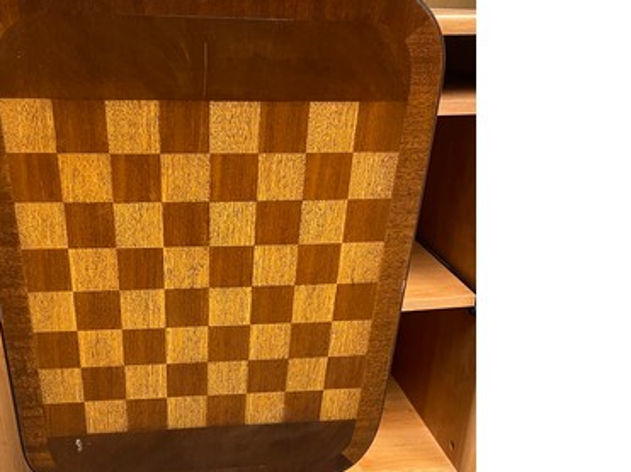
the chequer board inlay distance from viewpoint: 111.4 cm
point x=56, y=362 distance from viewpoint: 115.6 cm
point x=165, y=109 distance from viewpoint: 103.1 cm
point x=29, y=146 distance from viewpoint: 103.8 cm
